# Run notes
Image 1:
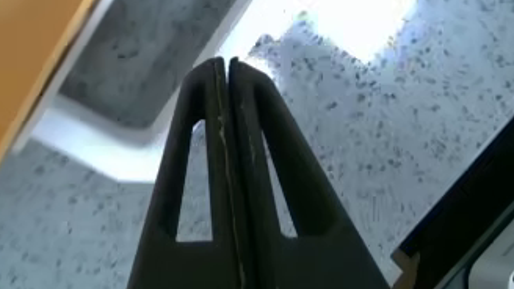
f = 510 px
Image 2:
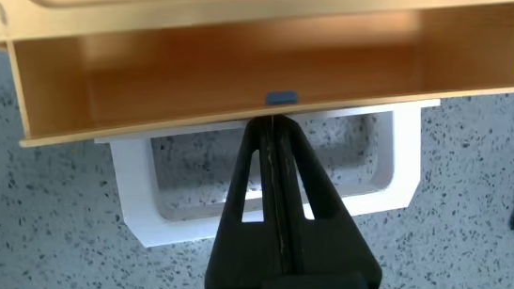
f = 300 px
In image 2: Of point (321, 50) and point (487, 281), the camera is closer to point (321, 50).
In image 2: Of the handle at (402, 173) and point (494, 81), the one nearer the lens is point (494, 81).
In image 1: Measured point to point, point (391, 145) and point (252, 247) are 185 millimeters apart.
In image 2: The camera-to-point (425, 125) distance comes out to 200 millimeters.
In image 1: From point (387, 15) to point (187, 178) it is 115 millimeters.
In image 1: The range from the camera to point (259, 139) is 92 millimeters.
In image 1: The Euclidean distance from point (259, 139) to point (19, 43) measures 142 millimeters.
